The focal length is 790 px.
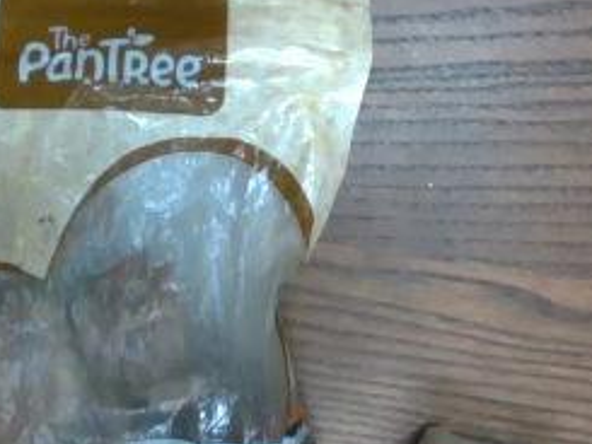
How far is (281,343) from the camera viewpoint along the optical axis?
0.831ft

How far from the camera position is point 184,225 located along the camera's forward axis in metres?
0.238

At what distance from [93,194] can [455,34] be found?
12.9 centimetres

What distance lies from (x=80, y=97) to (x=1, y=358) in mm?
82

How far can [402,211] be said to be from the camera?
0.270 meters

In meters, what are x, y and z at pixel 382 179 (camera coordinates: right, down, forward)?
(0.029, -0.014, 0.268)

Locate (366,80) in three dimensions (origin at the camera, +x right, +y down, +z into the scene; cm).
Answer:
(2.2, -4.5, 25.2)

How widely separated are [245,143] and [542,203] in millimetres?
107

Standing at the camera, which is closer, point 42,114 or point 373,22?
point 42,114

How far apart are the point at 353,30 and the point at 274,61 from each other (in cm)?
3.0

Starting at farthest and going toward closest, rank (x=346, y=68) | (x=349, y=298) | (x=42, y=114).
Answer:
(x=349, y=298) > (x=346, y=68) > (x=42, y=114)

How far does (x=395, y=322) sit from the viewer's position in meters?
0.275

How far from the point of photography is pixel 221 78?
0.232 m

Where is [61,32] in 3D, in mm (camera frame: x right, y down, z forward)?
(-68, -55, 223)

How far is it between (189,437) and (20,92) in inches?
4.55

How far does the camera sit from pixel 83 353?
0.774 ft

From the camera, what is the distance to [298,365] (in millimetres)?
274

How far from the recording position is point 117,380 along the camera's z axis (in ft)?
0.781

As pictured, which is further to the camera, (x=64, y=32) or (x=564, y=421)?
(x=564, y=421)

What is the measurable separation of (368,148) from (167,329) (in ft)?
0.295

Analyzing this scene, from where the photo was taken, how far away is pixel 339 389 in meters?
0.277

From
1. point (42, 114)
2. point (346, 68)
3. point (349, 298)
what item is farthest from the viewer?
point (349, 298)
